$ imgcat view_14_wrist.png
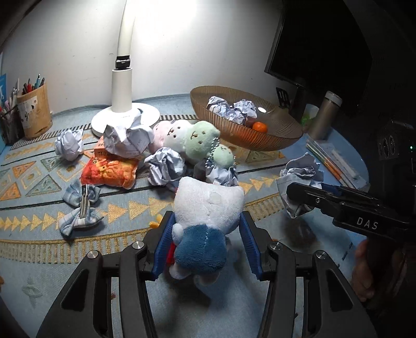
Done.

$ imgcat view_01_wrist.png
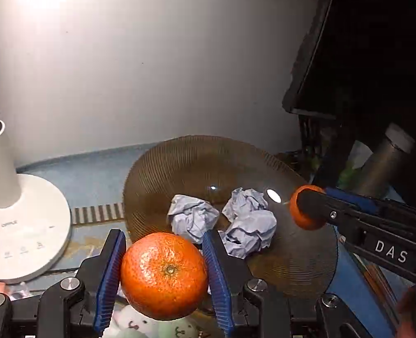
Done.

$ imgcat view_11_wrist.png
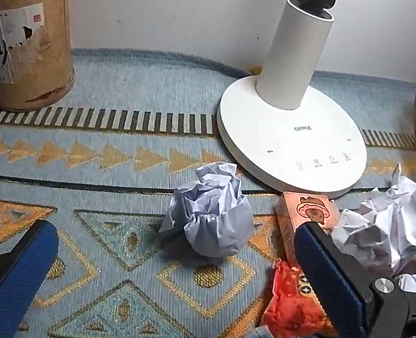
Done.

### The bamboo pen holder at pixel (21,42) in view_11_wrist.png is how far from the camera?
7.1 inches.

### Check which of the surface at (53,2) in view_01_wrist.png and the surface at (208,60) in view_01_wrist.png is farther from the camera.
The surface at (208,60) in view_01_wrist.png is further away.

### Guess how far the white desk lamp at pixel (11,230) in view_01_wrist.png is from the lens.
Roughly 8.5 inches.

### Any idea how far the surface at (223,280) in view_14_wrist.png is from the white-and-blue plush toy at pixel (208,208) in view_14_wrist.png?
Around 3.7 inches, point to point.

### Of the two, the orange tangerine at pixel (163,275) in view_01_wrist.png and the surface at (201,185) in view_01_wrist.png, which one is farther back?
It's the surface at (201,185) in view_01_wrist.png.

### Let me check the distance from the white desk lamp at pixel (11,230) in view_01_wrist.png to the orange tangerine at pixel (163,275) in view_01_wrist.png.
I get 9.5 inches.

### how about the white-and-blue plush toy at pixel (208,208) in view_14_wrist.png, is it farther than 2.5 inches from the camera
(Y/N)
Y

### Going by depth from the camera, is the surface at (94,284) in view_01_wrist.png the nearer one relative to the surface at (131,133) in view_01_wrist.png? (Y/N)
Y

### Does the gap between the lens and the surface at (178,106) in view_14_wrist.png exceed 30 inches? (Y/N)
N

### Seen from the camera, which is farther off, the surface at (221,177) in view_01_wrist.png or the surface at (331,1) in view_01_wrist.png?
The surface at (221,177) in view_01_wrist.png, it's more distant.

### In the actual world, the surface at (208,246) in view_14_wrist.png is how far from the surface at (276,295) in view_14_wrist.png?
About 2.1 inches, straight-line.

